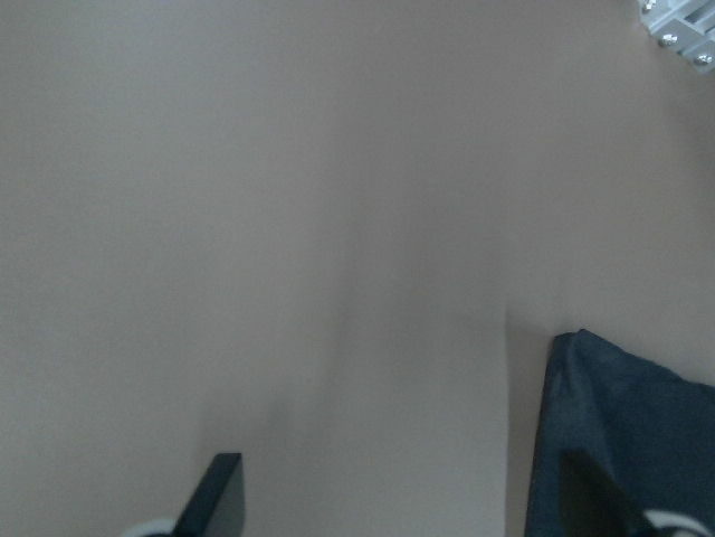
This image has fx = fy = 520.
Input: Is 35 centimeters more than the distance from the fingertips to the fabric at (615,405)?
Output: yes
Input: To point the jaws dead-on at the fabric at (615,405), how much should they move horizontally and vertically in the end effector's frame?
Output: right 11.8 centimeters and down 2.3 centimeters
